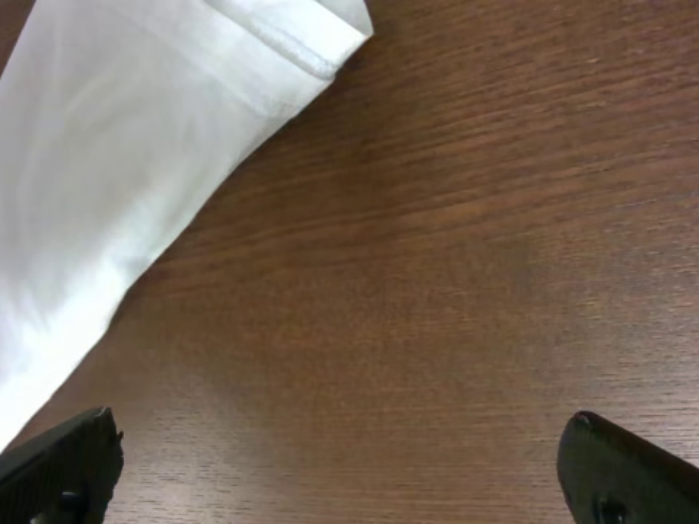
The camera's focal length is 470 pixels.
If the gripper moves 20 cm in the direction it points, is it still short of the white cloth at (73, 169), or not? nope
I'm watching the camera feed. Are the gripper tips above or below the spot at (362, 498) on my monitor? above
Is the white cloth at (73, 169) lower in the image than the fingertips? nope
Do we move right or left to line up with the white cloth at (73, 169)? left
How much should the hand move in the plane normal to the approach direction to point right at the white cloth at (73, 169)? left 12.1 cm, then up 2.0 cm
